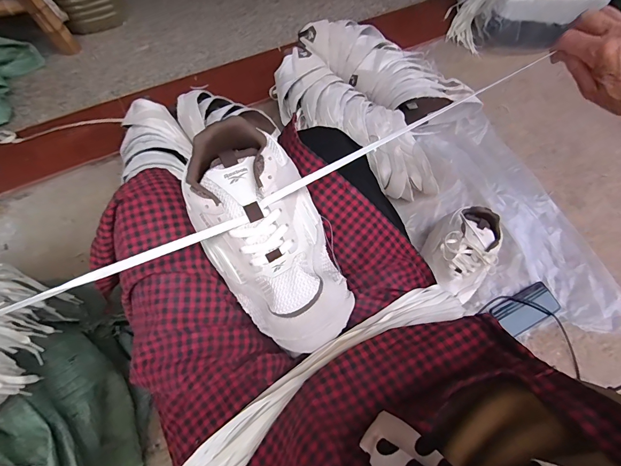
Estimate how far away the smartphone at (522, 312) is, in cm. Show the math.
Edges: (500, 323), (550, 291)
True size parallel to the image plane ≈ 13.8 cm
Apparent size = sqrt((550 - 500)^2 + (323 - 291)^2) = 59 px
Focal length ≈ 350 px
Depth = focal length * true size / apparent size = 350 * 13.8 / 59 = 81.9 cm
